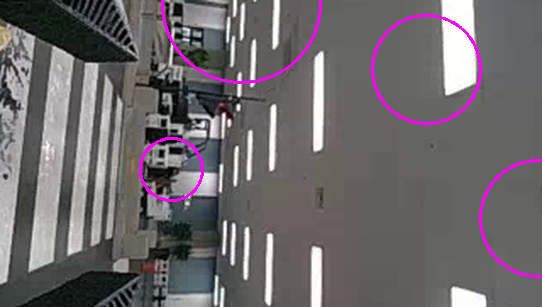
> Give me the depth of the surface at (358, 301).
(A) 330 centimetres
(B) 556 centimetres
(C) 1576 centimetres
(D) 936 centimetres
A
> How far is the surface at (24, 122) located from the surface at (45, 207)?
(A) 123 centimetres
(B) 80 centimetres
B
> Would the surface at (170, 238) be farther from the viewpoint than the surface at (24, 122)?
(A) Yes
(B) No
A
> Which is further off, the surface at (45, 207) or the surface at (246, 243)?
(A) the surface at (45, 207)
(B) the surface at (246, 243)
B
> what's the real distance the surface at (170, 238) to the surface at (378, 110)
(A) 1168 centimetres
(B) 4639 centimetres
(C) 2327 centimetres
A
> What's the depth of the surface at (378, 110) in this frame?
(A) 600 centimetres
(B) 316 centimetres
B
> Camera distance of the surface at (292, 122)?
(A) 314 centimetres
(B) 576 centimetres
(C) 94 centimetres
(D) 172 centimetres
B
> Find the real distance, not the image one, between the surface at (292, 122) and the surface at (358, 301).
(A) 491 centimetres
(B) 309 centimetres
B
